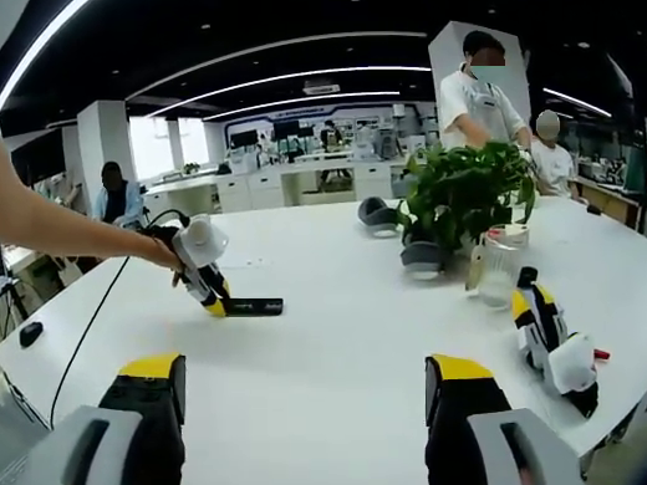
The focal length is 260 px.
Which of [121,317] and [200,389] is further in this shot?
[121,317]

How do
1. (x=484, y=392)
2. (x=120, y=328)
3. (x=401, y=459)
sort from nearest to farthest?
(x=484, y=392), (x=401, y=459), (x=120, y=328)

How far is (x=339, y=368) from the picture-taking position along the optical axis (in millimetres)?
354

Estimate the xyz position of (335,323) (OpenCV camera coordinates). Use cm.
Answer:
(2.2, 14.6, 45.6)

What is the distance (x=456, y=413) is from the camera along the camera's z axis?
0.213ft

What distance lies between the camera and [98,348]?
0.358m

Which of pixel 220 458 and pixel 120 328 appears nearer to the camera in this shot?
pixel 220 458

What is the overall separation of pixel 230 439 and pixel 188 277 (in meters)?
0.287

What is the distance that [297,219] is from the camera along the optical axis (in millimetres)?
1099

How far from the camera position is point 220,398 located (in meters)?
0.297

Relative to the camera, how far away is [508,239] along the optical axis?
371 millimetres

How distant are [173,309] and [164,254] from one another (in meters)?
0.189

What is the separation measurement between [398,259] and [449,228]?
0.178 m

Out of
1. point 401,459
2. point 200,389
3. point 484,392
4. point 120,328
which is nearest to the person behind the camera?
point 484,392

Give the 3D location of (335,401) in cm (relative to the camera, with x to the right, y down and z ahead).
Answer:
(1.8, 20.6, 29.8)

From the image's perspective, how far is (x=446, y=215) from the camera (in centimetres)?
54.4

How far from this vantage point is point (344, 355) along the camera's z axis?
0.380 meters

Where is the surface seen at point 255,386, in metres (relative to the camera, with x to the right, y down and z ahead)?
(-0.093, 0.204, 0.323)

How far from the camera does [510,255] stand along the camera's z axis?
36.3cm

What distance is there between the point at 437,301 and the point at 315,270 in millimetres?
305

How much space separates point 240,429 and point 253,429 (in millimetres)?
16

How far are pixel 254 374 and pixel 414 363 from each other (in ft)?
0.784
